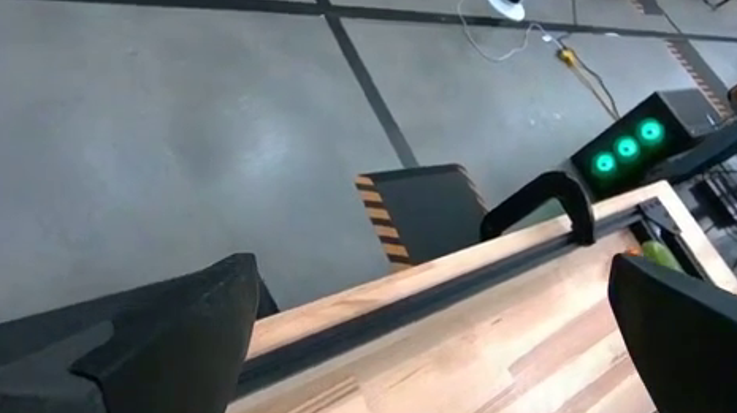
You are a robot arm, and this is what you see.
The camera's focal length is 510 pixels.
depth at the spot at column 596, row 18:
3.38 m
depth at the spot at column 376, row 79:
1.96 m
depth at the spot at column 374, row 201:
1.61 m
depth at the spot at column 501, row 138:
2.16 m
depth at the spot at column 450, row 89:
2.17 m
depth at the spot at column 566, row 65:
2.81 m
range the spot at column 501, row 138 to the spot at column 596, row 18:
1.86 m
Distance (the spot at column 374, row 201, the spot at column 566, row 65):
1.80 m
